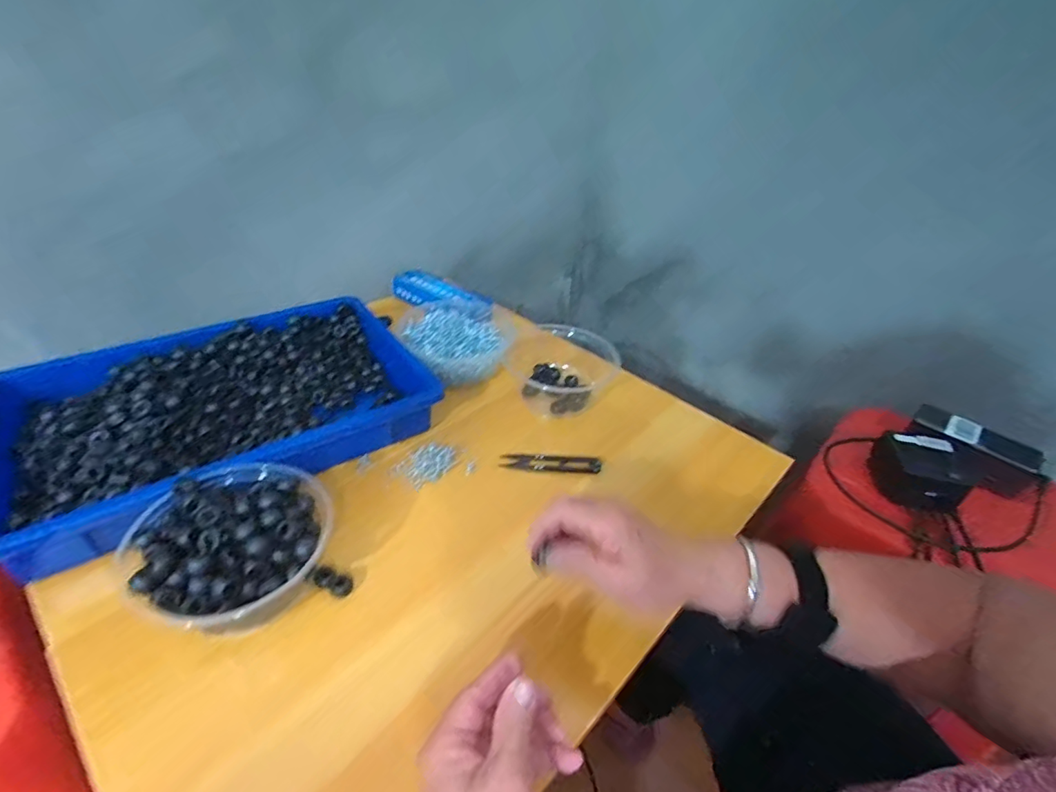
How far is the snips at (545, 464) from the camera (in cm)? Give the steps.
Endpoints: (501, 461), (602, 465)
True size: about 10.4 cm
Apparent size = sqrt((602 - 501)^2 + (465 - 461)^2) = 101 px
Focal length: about 510 px
Depth = focal length * true size / apparent size = 510 * 10.4 / 101 = 52.5 cm
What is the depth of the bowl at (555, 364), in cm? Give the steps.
Endpoints: (503, 365), (621, 365)
True size: about 14.2 cm
Apparent size = 621 - 503 = 118 px
Depth = focal length * true size / apparent size = 510 * 14.2 / 118 = 61.4 cm
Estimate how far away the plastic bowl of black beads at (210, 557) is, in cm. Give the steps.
Endpoints: (117, 547), (326, 547)
True size: about 15.6 cm
Apparent size = 326 - 117 = 209 px
Depth = focal length * true size / apparent size = 510 * 15.6 / 209 = 38.1 cm
